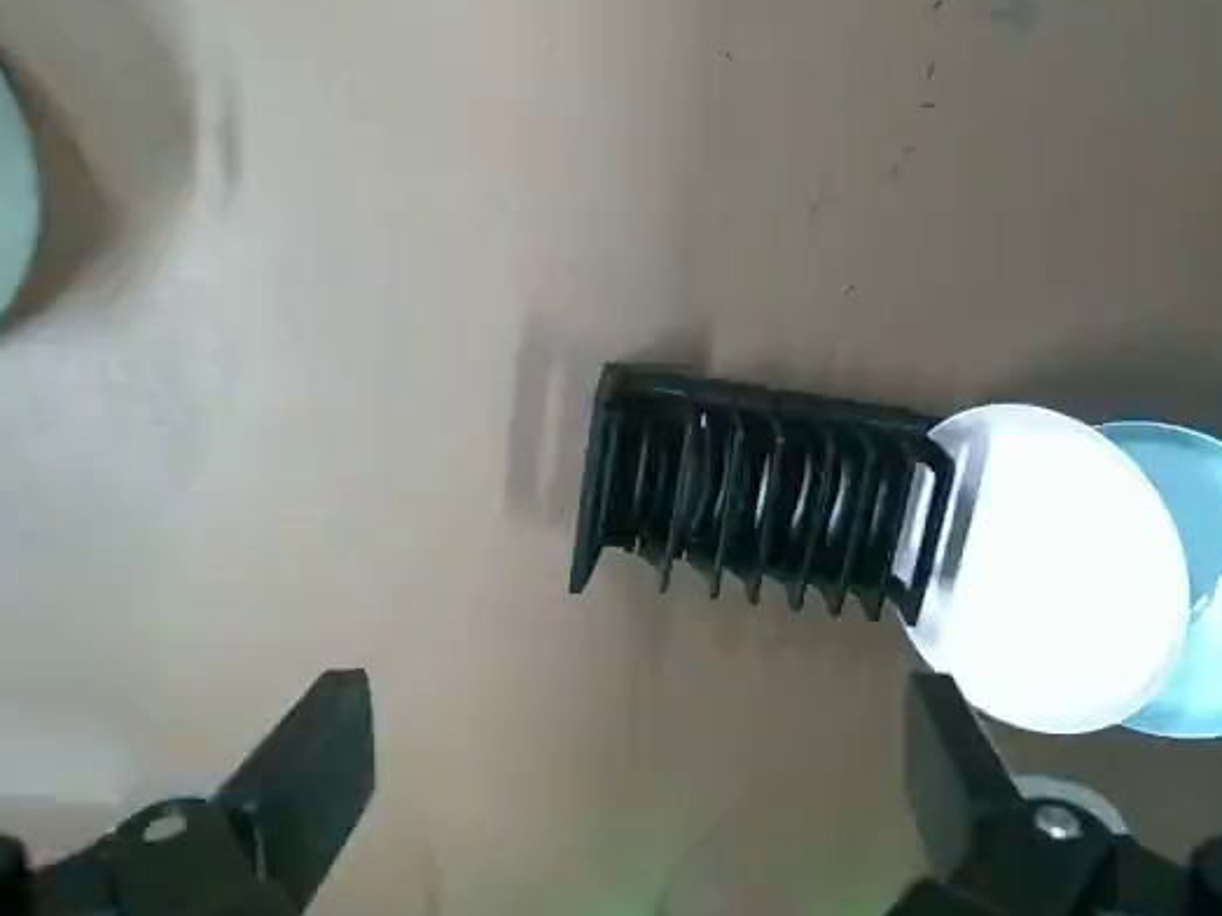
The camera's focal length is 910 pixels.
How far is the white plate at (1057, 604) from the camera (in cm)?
52.0
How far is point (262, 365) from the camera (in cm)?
56.8
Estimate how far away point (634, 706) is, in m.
0.629
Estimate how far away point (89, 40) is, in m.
0.521
